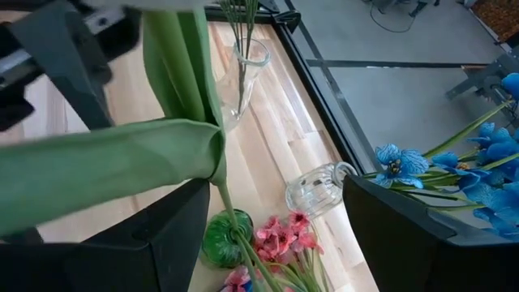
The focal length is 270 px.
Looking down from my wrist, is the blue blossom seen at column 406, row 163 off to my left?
No
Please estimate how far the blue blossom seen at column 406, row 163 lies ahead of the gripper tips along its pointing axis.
4.4cm
